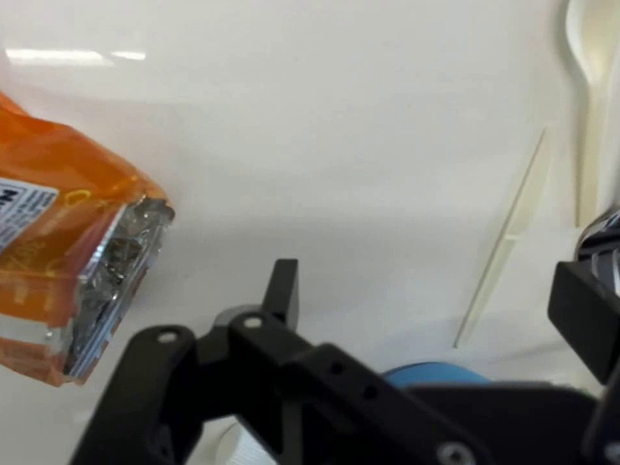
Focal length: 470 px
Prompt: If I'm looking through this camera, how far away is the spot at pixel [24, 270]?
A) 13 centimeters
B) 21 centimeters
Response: A)

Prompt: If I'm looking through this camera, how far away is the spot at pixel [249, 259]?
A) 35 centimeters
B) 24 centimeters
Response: B)

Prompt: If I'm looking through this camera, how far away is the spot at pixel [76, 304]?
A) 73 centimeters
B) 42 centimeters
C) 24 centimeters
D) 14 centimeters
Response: D)

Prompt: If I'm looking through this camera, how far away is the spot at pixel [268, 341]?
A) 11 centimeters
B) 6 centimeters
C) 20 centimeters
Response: A)

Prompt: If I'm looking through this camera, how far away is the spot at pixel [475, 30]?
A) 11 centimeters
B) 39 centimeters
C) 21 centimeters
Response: C)

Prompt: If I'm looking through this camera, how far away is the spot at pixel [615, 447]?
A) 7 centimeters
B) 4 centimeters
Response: A)

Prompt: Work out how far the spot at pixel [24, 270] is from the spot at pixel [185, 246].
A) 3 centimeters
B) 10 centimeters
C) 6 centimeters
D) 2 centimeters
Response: B)

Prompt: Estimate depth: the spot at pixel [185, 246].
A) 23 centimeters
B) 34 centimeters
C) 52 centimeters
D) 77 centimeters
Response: A)

